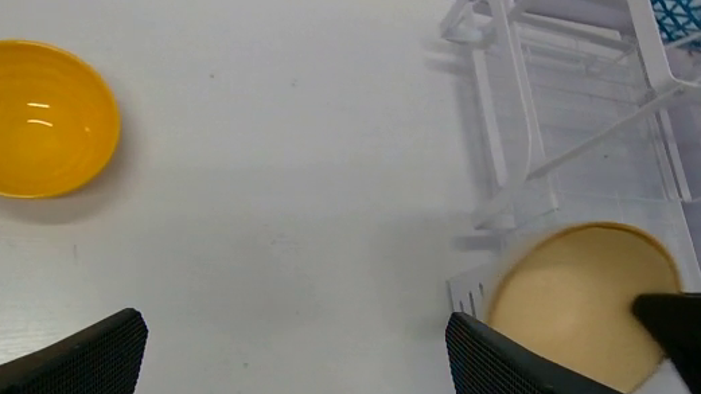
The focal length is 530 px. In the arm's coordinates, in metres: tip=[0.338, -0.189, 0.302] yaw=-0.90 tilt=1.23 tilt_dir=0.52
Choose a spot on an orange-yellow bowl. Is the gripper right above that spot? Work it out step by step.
Orange-yellow bowl: pixel (20, 119)
Where the gripper would land: (166, 388)
Error right in the picture ≈ -0.130 m
Error up in the picture ≈ 0.195 m
Picture right, in the arm's axes = (cos(yaw), sin(yaw)) = (cos(-0.90), sin(-0.90)) = (0.622, -0.783)
Picture up, in the arm's axes = (-sin(yaw), cos(yaw)) = (0.783, 0.622)
Move = error right × picture right + error up × picture up = -0.130 × (0.622, -0.783) + 0.195 × (0.783, 0.622) = (0.072, 0.223) m
Target = tip + move = (0.338, -0.189) + (0.072, 0.223) = (0.410, 0.034) m
Distance to move = √(0.072² + 0.223²) = 0.234 m
Lined up (within 0.02 m)? 0.234 ≥ 0.02, so no
